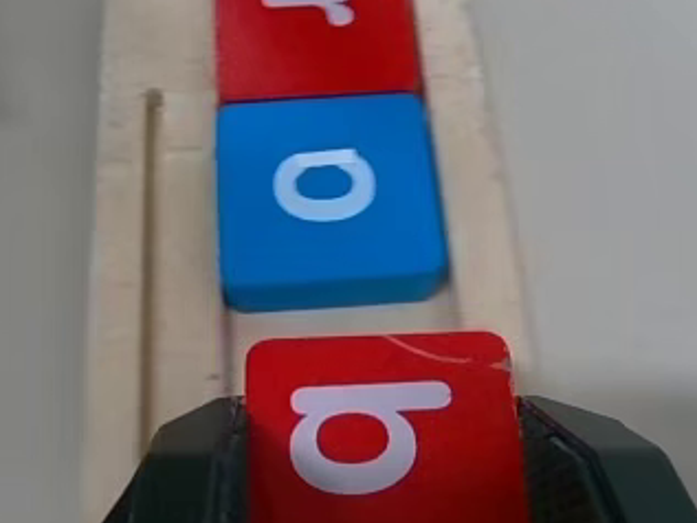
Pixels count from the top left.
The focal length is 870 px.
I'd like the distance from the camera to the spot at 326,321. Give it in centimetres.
Somewhere near 12.2cm.
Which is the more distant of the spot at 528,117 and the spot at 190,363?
It's the spot at 528,117.
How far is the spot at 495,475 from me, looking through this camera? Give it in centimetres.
Roughly 9.1cm.
